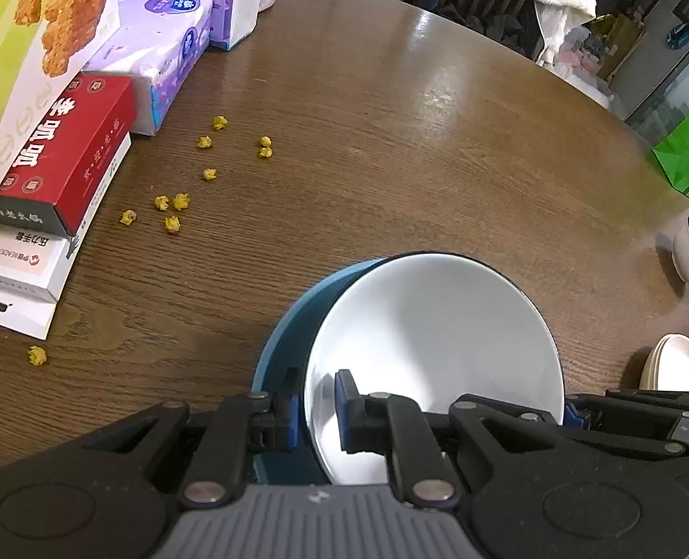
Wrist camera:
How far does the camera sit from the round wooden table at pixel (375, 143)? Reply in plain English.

The round wooden table at pixel (375, 143) is at a depth of 32.2 centimetres.

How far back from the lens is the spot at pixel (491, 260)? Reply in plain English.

The depth of the spot at pixel (491, 260) is 30.6 centimetres.

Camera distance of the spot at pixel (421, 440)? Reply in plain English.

The camera depth at the spot at pixel (421, 440) is 7.6 centimetres.

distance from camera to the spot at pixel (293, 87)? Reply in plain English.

Judging by eye, the spot at pixel (293, 87) is 32.6 centimetres from the camera.

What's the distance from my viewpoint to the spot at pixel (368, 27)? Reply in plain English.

The image puts the spot at pixel (368, 27) at a depth of 42.4 centimetres.

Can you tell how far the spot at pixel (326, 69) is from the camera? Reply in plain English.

The distance between the lens and the spot at pixel (326, 69) is 35.3 centimetres.

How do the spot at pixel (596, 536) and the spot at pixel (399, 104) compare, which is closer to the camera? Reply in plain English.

Looking at the spot at pixel (596, 536) and the spot at pixel (399, 104), what sits nearer the lens is the spot at pixel (596, 536).

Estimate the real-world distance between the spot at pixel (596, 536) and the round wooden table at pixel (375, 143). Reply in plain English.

A straight line from the spot at pixel (596, 536) to the round wooden table at pixel (375, 143) would be 32.2 centimetres long.

